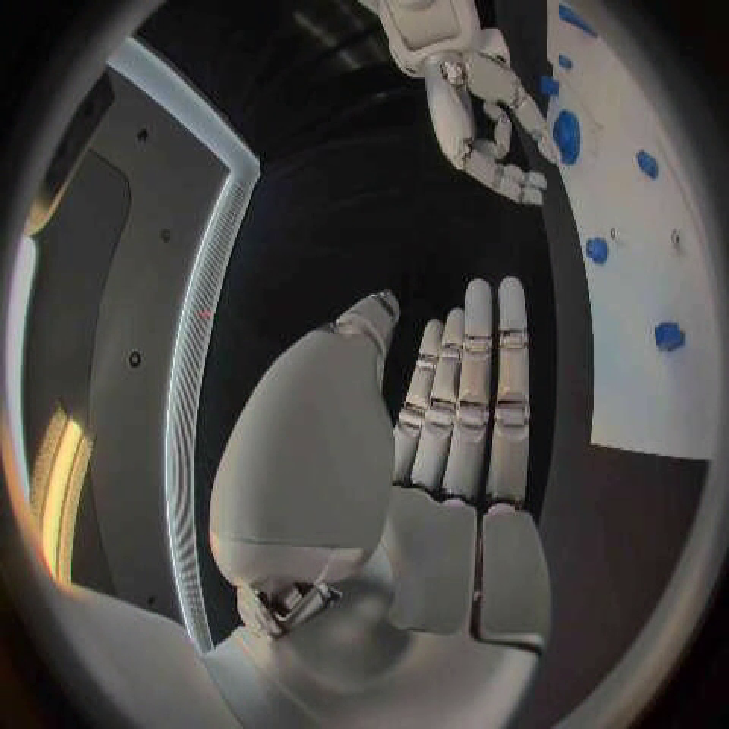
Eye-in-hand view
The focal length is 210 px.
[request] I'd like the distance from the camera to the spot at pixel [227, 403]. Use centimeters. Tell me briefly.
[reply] Estimated at 71.3cm.
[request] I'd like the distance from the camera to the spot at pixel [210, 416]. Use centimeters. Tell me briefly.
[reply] Estimated at 74.8cm.
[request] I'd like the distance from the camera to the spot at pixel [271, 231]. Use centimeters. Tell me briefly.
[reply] Estimated at 84.4cm.
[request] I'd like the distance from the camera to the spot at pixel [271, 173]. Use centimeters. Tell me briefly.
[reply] Estimated at 104.6cm.
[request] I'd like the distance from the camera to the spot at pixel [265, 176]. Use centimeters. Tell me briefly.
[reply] Estimated at 107.5cm.
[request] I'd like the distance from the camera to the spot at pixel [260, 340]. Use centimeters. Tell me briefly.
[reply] Estimated at 69.9cm.
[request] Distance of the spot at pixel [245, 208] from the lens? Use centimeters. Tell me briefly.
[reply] Somewhere near 105.9cm.
